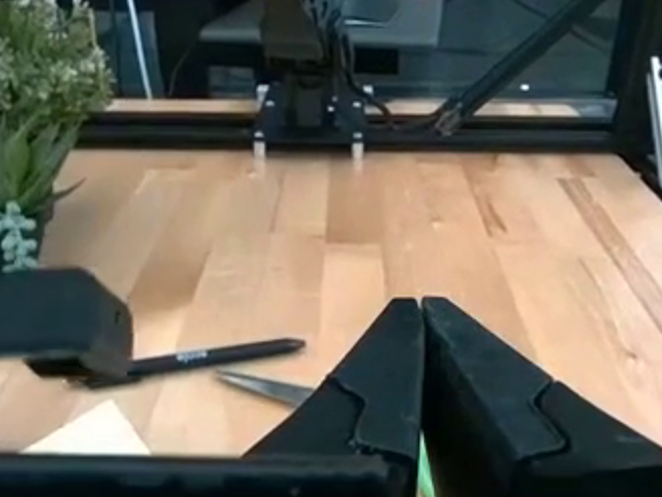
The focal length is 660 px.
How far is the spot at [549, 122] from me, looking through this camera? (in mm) 751 millimetres
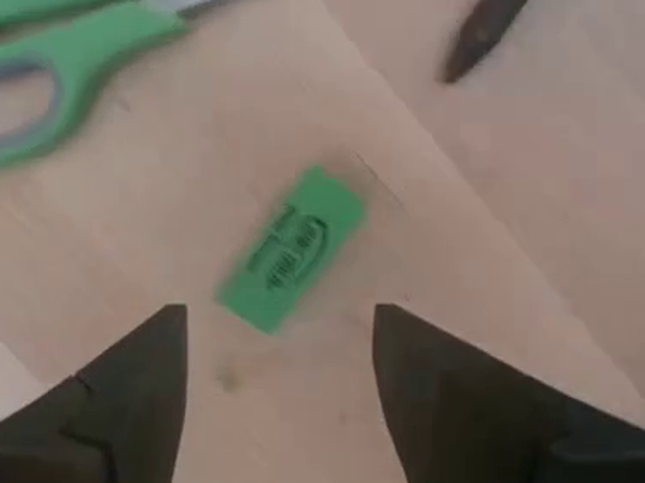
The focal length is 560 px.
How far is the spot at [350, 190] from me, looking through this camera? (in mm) 158 millimetres
